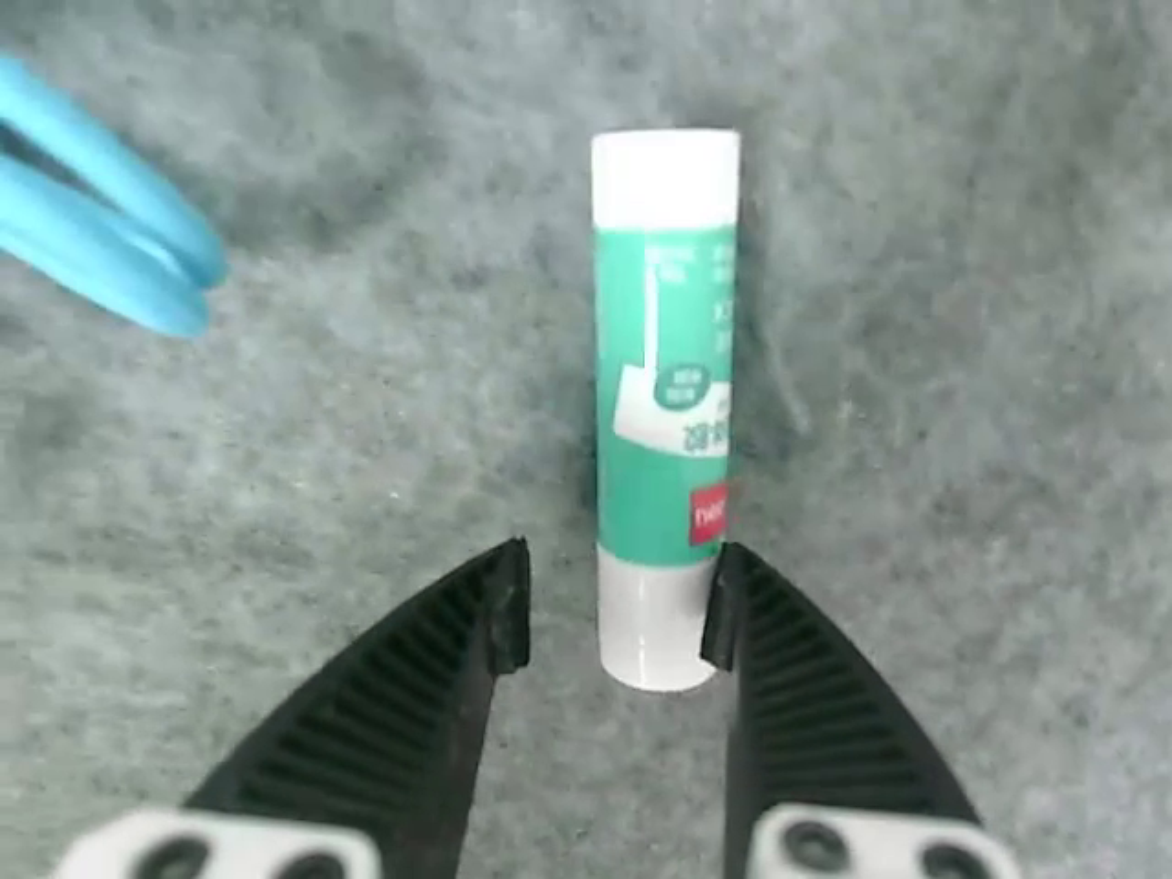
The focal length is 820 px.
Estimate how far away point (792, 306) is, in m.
0.133
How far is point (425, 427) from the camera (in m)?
0.135
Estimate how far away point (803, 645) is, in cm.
10.7
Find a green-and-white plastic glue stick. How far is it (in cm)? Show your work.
Position in the image: (669, 367)
Edge pixels: (665, 130), (665, 691)
Apparent span = 691 − 130 = 561 px
Physical span ≈ 8.9 cm
Distance from the camera = focal length × physical span / apparent span = 820 × 8.9 / 561 = 13.0 cm
